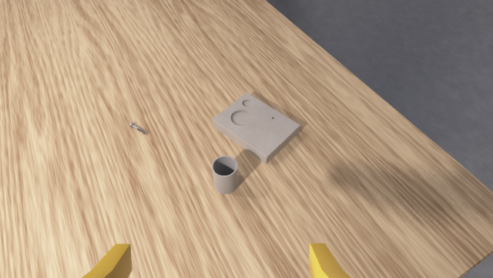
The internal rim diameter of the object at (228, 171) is 29 mm.
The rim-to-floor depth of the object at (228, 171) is 41 mm.
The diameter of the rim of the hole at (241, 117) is 32 mm.
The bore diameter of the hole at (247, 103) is 16 mm.
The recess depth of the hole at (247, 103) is 4 mm.
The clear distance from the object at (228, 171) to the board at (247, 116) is 45 mm.
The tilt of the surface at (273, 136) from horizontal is 0°.
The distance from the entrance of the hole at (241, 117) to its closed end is 4 mm.
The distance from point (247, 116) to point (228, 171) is 102 mm.
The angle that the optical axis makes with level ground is 51°.
